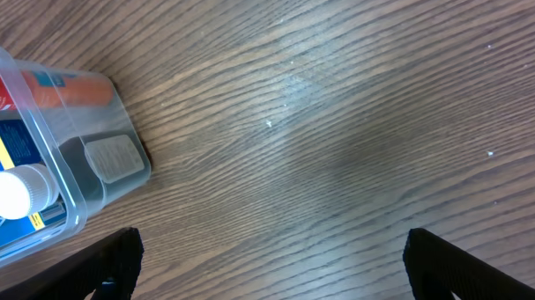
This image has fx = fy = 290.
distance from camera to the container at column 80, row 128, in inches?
Close to 8.2 inches.
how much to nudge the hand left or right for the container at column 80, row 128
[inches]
5.5 inches to the left or so.
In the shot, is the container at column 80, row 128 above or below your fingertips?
The container at column 80, row 128 appears above the fingertips in the shot.
